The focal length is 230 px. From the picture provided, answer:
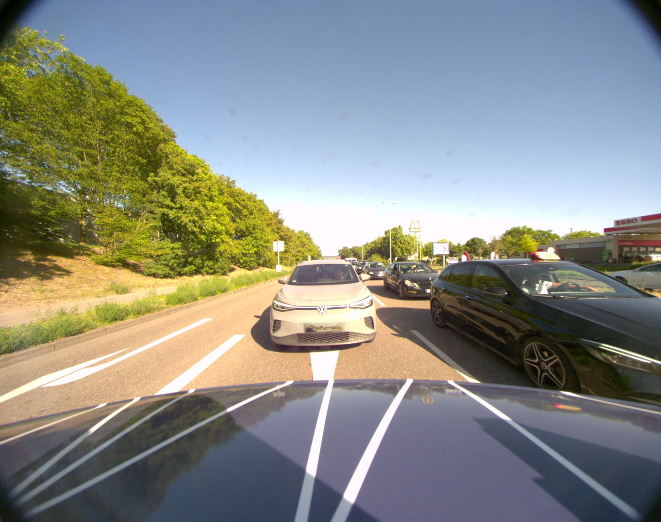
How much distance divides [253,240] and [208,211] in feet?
37.1

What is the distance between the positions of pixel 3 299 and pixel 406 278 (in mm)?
13954

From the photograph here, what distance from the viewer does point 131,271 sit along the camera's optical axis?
14.1m

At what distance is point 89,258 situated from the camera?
41.2ft

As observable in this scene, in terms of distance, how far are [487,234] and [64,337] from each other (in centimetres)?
4691

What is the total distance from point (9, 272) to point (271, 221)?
104 feet

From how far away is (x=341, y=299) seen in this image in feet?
13.2

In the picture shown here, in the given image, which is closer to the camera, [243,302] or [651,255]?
[243,302]

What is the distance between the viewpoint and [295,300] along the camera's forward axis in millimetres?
4123

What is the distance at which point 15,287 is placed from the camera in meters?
8.46

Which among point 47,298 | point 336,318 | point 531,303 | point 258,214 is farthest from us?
point 258,214

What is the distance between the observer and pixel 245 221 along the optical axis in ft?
95.1

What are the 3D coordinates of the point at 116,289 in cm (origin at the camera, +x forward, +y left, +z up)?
(1074, 997, -119)

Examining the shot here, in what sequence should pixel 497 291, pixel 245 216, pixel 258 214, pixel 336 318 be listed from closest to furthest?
pixel 336 318 < pixel 497 291 < pixel 245 216 < pixel 258 214

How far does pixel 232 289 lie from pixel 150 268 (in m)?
5.57

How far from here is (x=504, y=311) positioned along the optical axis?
3102 millimetres

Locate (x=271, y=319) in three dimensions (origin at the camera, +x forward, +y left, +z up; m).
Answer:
(3.86, 1.01, -0.93)

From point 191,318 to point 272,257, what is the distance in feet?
105

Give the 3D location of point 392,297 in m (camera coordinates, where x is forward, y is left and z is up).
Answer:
(10.31, -2.70, -1.51)

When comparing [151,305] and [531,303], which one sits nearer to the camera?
[531,303]

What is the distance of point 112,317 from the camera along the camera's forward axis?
5869 mm

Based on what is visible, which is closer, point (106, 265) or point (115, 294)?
point (115, 294)

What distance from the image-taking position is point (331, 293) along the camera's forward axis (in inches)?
179
